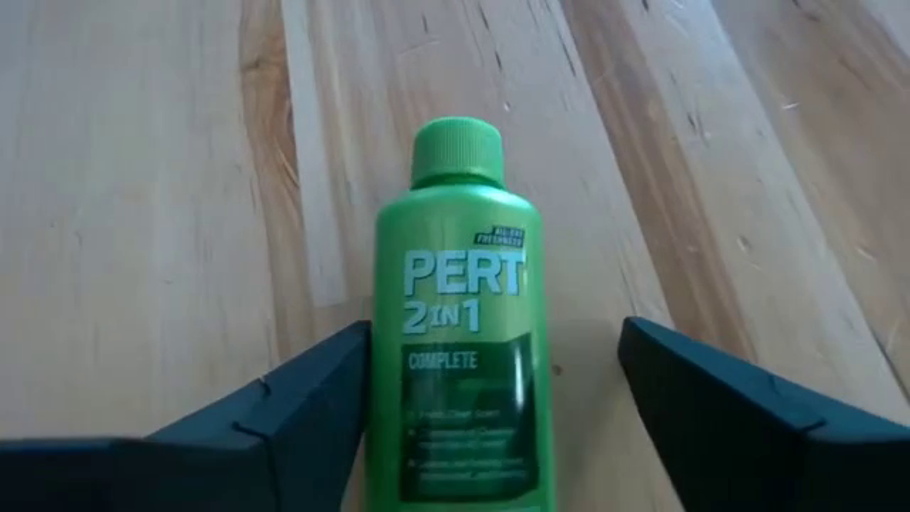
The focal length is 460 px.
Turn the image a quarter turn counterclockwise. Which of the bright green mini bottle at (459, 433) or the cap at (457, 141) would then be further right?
the bright green mini bottle

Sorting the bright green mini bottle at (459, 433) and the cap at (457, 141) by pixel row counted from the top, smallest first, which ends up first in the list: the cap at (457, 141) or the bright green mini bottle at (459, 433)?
the cap

